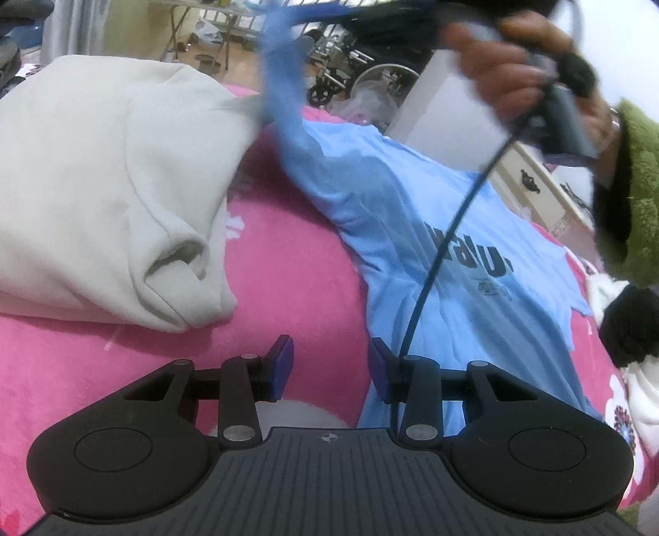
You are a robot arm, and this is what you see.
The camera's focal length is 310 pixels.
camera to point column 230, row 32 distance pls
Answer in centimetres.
197.8 centimetres

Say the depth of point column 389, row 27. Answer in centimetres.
14.9 centimetres

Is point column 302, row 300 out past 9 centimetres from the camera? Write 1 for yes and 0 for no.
1

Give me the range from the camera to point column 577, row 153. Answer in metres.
0.104 metres

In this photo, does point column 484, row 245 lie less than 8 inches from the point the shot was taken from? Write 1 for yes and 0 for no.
0

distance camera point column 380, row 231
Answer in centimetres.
24.7 centimetres

